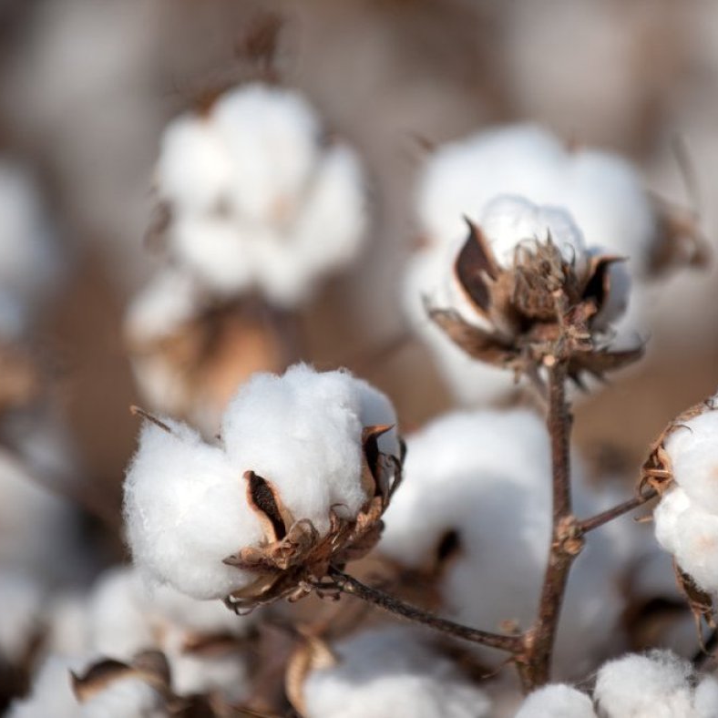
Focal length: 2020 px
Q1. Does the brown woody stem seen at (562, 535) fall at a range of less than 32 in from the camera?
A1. Yes

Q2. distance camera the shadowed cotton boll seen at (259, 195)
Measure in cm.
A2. ~84.6 cm

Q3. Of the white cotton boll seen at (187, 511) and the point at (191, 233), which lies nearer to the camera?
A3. The white cotton boll seen at (187, 511)

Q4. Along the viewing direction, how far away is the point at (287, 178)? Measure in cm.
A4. ~84.6 cm

